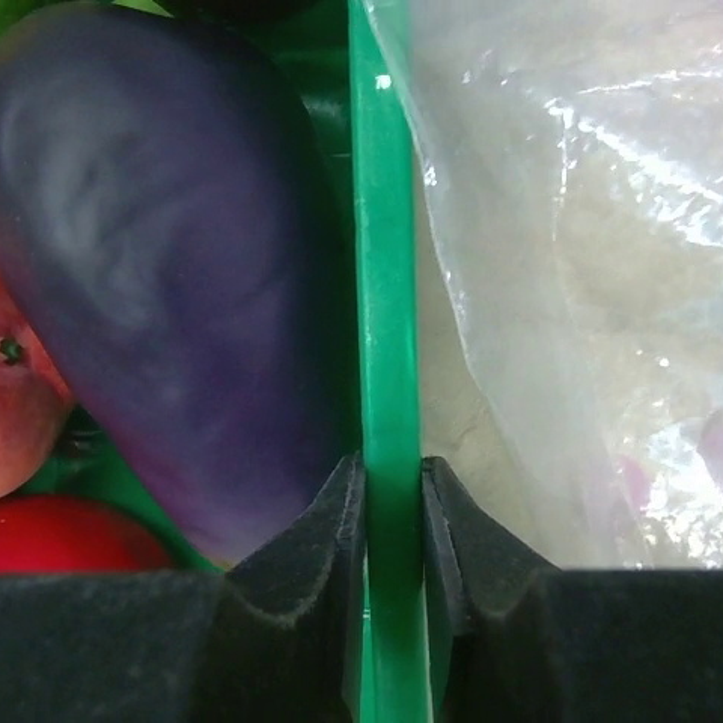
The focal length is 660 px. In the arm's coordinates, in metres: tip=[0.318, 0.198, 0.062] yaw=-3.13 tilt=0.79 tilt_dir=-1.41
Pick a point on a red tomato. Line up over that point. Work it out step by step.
Red tomato: at (44, 533)
Going straight down, the gripper lands at: (396, 486)
Error right in the image ~ -0.089 m
Error up in the image ~ -0.015 m
Image right, in the arm's axes = (cos(yaw), sin(yaw)) = (cos(-3.13), sin(-3.13)) = (-1.000, -0.012)
Image up, in the arm's axes = (-sin(yaw), cos(yaw)) = (0.012, -1.000)
Move = error right * image right + error up * image up = -0.089 * (-1.000, -0.012) + (-0.015) * (0.012, -1.000) = (0.089, 0.016) m
Target = tip + move = (0.318, 0.198) + (0.089, 0.016) = (0.407, 0.214) m
Length of the move = sqrt(0.089**2 + 0.016**2) = 0.090 m
Lined up before the move (within 0.02 m)? 0.090 >= 0.02, so no
